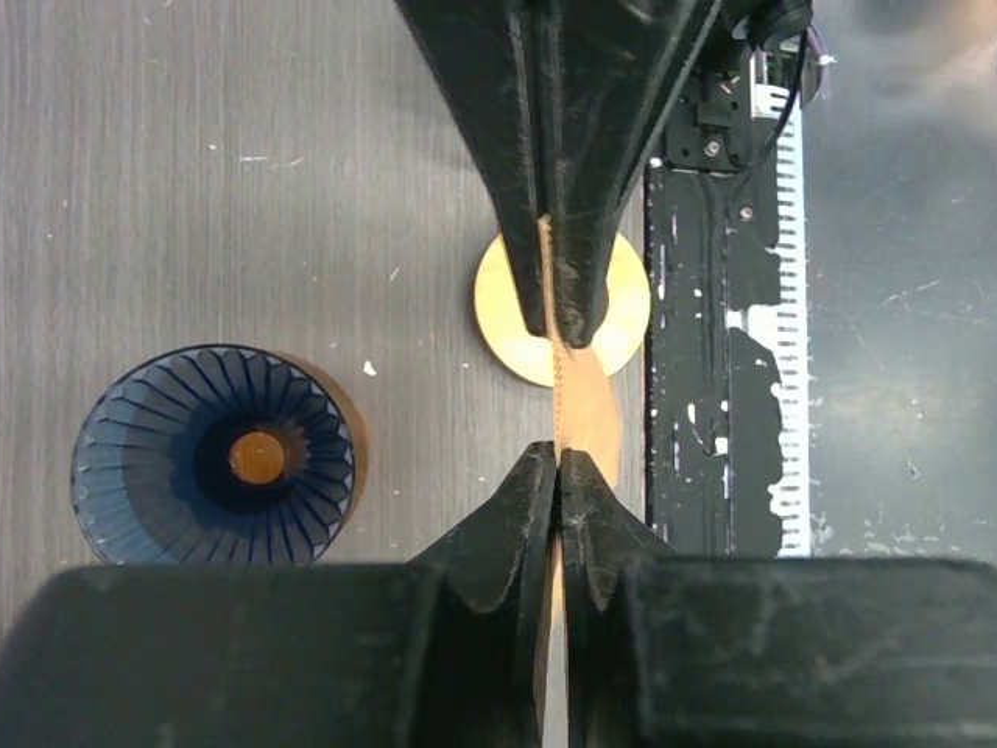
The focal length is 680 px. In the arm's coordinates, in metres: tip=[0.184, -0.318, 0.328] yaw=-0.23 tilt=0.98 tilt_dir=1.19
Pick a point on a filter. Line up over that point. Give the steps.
Filter: at (218, 448)
Where the gripper would land: (460, 445)
Error right in the picture ≈ -0.117 m
Error up in the picture ≈ -0.001 m
Picture right, in the arm's axes = (cos(yaw), sin(yaw)) = (cos(-0.23), sin(-0.23)) = (0.974, -0.228)
Picture up, in the arm's axes = (-sin(yaw), cos(yaw)) = (0.228, 0.974)
Move = error right × picture right + error up × picture up = -0.117 × (0.974, -0.228) + (-0.001) × (0.228, 0.974) = (-0.114, 0.026) m
Target = tip + move = (0.184, -0.318) + (-0.114, 0.026) = (0.070, -0.292) m
Distance to move = √((-0.114)² + 0.026²) = 0.117 m
Lined up already (within 0.02 m)? 0.117 ≥ 0.02, so no
